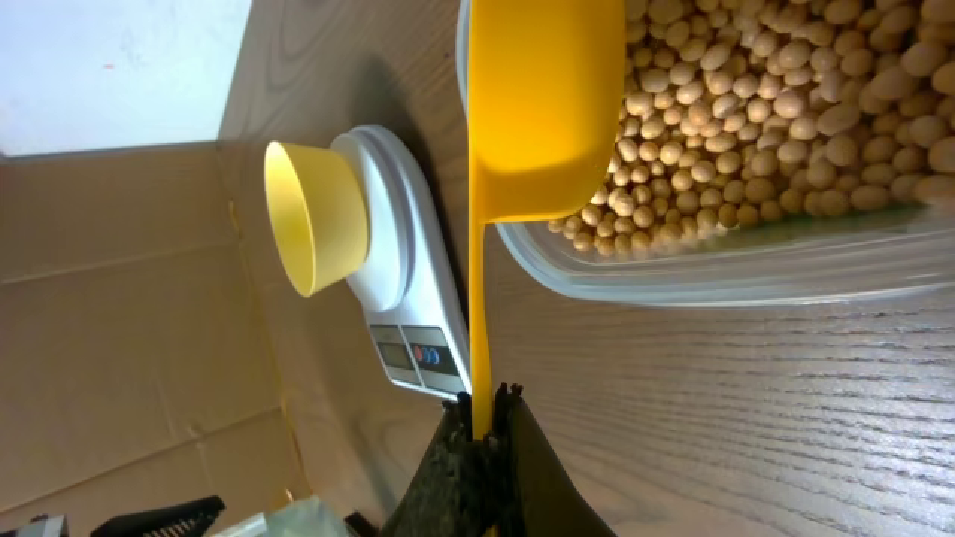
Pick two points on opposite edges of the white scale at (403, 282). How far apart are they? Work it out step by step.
Physical size ≈ 21.6 cm
Opposite edges: (359, 126), (430, 393)
Size in the image = sqrt((430 - 359)^2 + (393 - 126)^2) = 276 px
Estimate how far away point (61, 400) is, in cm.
86.5
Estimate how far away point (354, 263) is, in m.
0.359
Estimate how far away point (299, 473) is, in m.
1.075
